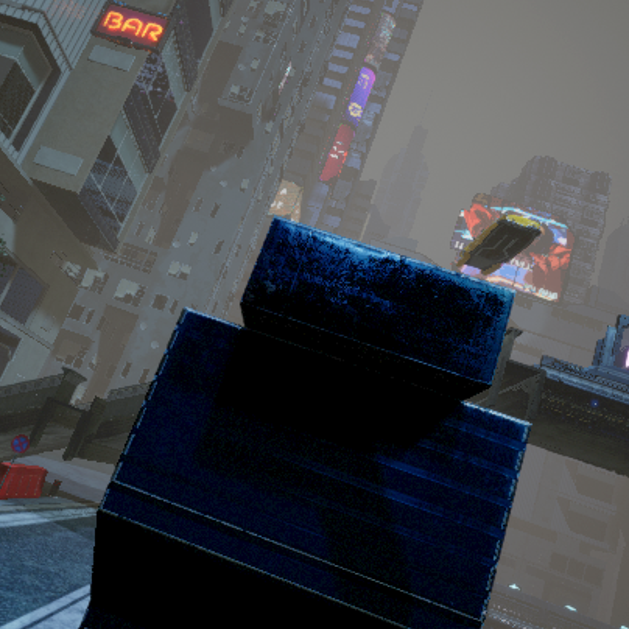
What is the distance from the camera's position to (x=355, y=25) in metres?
86.3

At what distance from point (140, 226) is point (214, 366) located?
4389cm

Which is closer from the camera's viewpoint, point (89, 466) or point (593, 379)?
point (593, 379)

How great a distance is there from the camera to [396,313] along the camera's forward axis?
2186mm

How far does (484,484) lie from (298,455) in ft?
2.78

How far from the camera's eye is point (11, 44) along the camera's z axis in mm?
21755

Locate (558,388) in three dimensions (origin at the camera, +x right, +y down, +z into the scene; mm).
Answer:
(7628, 2453, 16413)

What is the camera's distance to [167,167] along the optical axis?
43.3 metres

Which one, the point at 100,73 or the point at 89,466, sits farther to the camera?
the point at 89,466

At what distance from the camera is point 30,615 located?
624cm

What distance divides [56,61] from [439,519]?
27.3 meters

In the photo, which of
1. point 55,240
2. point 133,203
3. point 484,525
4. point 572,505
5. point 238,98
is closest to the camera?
point 484,525

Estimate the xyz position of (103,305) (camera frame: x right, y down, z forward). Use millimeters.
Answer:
(-16877, -564, 38550)

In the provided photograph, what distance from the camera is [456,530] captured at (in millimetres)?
2165

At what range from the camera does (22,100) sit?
2244 cm

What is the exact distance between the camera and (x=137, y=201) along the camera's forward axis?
2883 cm

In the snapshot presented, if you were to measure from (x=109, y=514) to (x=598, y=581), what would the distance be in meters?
94.1

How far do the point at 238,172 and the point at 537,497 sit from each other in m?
67.9

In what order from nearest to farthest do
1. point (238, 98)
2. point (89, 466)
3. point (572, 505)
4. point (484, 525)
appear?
point (484, 525)
point (89, 466)
point (238, 98)
point (572, 505)

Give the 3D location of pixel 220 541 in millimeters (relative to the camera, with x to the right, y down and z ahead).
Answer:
(-418, 1004, 2067)

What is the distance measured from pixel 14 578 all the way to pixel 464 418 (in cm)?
850

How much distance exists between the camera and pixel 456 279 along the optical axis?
226 centimetres

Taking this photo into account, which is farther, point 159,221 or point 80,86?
point 159,221
